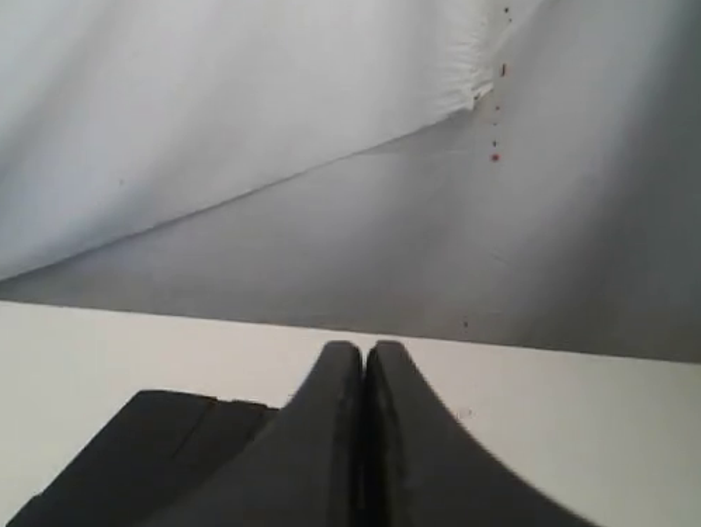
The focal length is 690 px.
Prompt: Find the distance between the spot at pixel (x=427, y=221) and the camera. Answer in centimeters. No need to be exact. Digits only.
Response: 98

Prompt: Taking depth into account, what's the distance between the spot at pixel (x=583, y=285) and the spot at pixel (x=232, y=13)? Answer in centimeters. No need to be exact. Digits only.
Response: 61

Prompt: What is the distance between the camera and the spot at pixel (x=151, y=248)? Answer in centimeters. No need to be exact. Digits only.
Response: 104

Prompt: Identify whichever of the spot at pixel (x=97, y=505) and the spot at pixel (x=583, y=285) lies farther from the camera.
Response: spot at pixel (x=583, y=285)

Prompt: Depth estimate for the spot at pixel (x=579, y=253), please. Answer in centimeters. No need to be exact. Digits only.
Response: 98

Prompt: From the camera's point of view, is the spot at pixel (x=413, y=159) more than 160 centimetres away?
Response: No

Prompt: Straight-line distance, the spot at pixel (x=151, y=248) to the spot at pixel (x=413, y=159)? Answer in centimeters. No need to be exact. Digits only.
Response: 41

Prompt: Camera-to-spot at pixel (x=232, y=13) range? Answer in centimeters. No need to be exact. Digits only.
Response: 91

